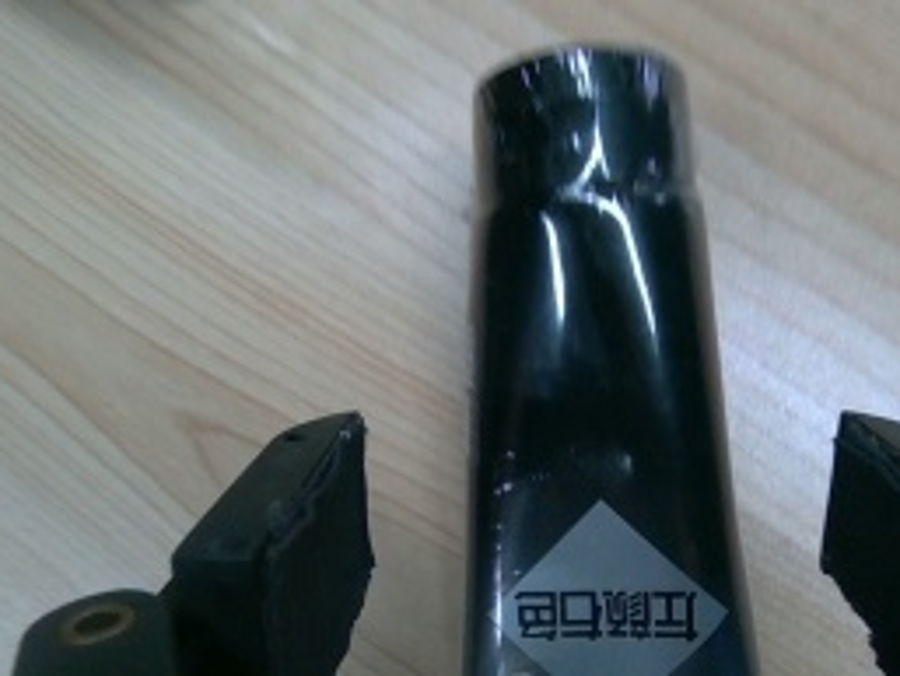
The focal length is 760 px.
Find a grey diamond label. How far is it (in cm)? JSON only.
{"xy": [607, 614], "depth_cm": 12.2}
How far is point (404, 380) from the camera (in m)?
0.154
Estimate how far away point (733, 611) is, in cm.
12.3
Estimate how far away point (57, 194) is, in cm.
16.1
